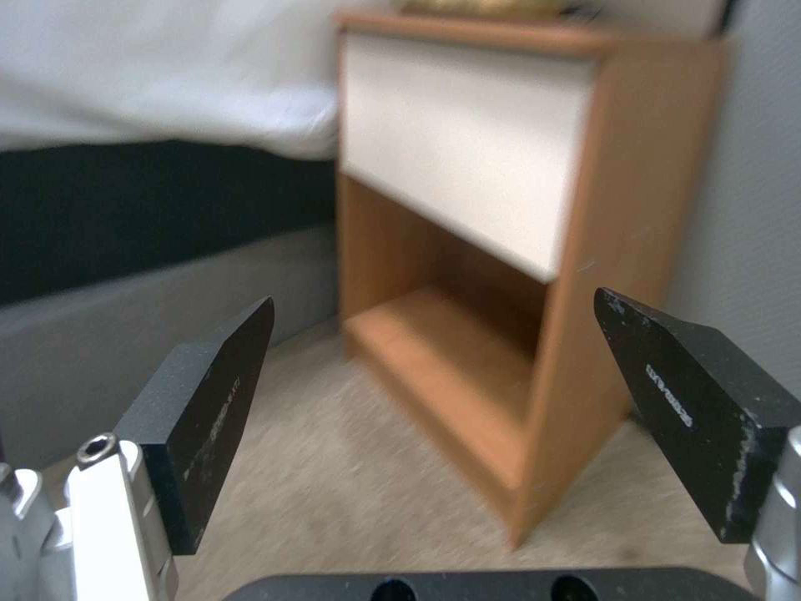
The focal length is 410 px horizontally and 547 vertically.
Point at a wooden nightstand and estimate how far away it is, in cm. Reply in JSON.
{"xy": [501, 275], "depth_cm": 83.0}
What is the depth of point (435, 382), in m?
0.622
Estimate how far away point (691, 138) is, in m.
0.482
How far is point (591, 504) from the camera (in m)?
0.579
